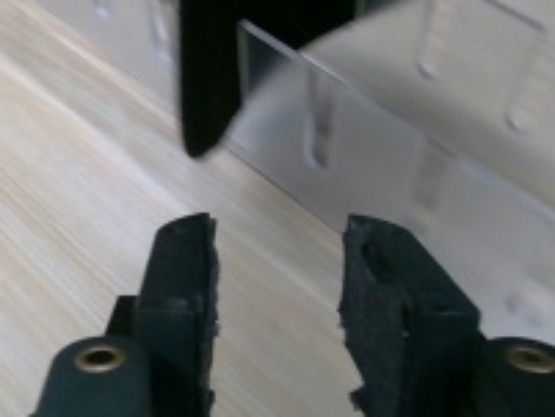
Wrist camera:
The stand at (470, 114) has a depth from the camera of 0.23 meters.
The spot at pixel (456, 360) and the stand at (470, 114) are 0.17 meters apart.
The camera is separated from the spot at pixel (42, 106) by 0.25 meters.
